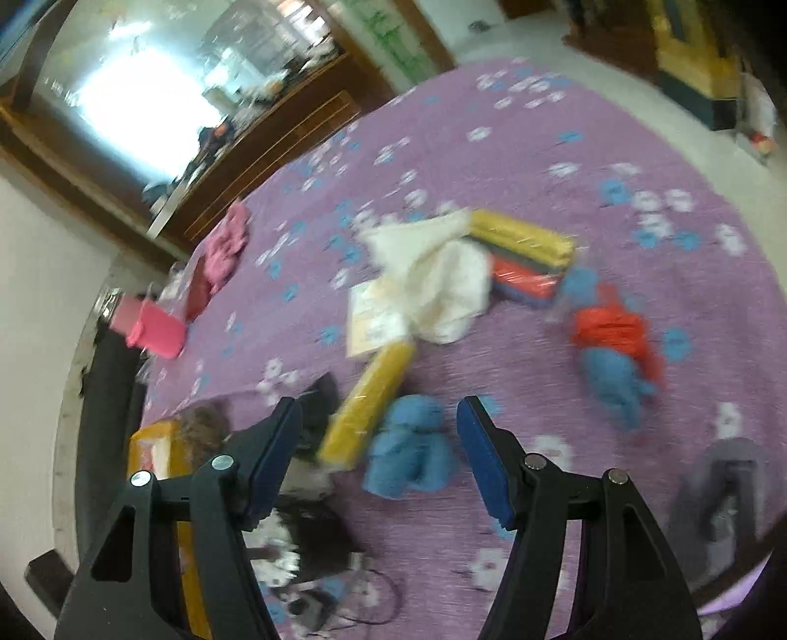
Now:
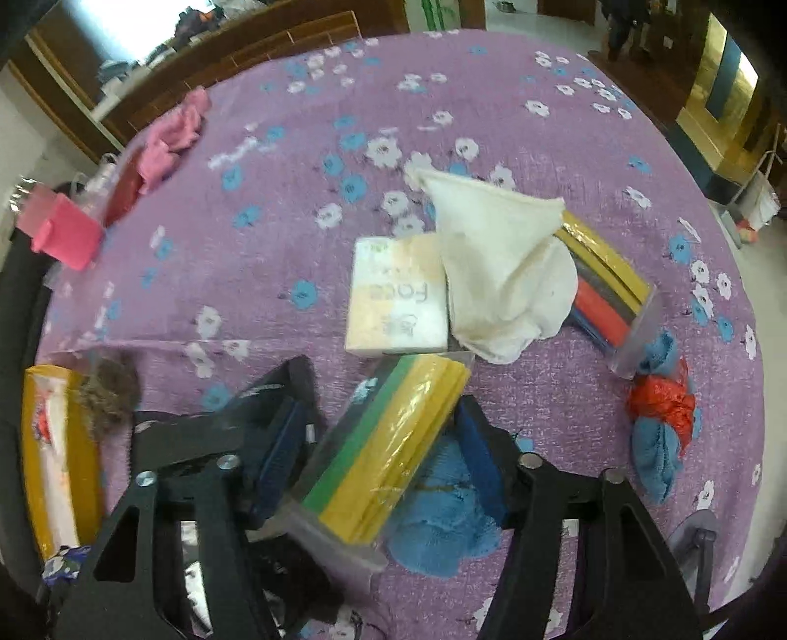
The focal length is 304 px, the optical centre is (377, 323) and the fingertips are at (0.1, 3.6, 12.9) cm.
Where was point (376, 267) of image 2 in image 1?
[360, 301]
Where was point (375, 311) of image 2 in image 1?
[361, 329]
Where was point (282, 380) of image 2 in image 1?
[314, 388]
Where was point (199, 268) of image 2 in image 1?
[262, 336]
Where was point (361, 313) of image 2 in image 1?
[354, 333]
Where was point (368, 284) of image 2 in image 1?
[357, 314]
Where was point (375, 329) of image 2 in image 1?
[362, 340]
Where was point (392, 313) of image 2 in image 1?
[370, 327]
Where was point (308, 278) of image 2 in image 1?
[331, 324]
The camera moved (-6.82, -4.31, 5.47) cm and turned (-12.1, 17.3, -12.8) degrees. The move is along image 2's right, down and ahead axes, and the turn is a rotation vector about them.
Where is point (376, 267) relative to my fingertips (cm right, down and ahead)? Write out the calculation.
In image 1: (360, 301)
Lens distortion: small
Without the rotation = (360, 301) rotated by (12.1, -17.3, 12.8) degrees = (275, 216)
Parallax in x = 275 - 376 = -101 px
Pixels from centre = 275 - 377 = -102 px
Depth = (focal length × move right - pixels from centre × move ahead) / parallax = (304 × (-6.82) - (-102) × 5.47) / (-101) = (-2073.28 - (-557.94)) / (-101) = -1515.34 / (-101) = 15.0 cm
Right of the camera = (x - centre x) × depth / focal length = (376 - 377) × 15.0 / 304 = 0.0 cm
Down from the camera = (y - centre y) × depth / focal length = (267 - 323) × 15.0 / 304 = -2.8 cm
From the fingertips = (right, down, depth) - fingertips = (0.0, -2.8, 15.0) - (0.1, 3.6, 12.9) = (-0.1, -6.4, 2.1) cm
Is that point where the fingertips would close? no
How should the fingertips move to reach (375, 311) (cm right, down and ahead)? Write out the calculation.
In image 1: (361, 329)
Lens distortion: small
Without the rotation = (361, 329) rotated by (12.1, -17.3, 12.8) degrees = (270, 247)
Parallax in x = 270 - 375 = -105 px
Pixels from centre = 270 - 377 = -107 px
Depth = (focal length × move right - pixels from centre × move ahead) / parallax = (304 × (-6.82) - (-107) × 5.47) / (-105) = (-2073.28 - (-585.29)) / (-105) = -1487.99 / (-105) = 14.2 cm
Right of the camera = (x - centre x) × depth / focal length = (375 - 377) × 14.2 / 304 = -0.1 cm
Down from the camera = (y - centre y) × depth / focal length = (311 - 323) × 14.2 / 304 = -0.6 cm
From the fingertips = (right, down, depth) - fingertips = (-0.1, -0.6, 14.2) - (0.1, 3.6, 12.9) = (-0.2, -4.2, 1.3) cm
Is that point where the fingertips would close? no
